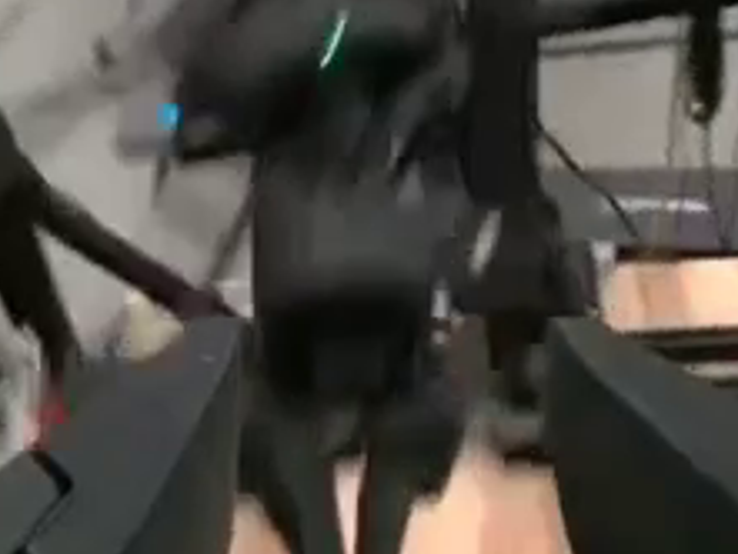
Query: Need depth of the spot at 642,492 from the camera. Measure in inches. Tell me briefly.
Result: Estimated at 3.4 in.
Query: Are the camera and the spot at 535,398 separated by more than 16 in? Answer yes or no.
Result: Yes.
Query: Is the spot at 312,78 in excess of 20 in from the lens? Answer yes or no.
Result: No.
Query: Tell me how far into the scene the spot at 556,352 sits, measured from the camera. Measure in inches. Tell me briefly.
Result: Maybe 4.1 in.
Query: the spot at 445,548 vs the spot at 101,512, which is further away
Answer in a sentence.
Result: The spot at 445,548 is further.
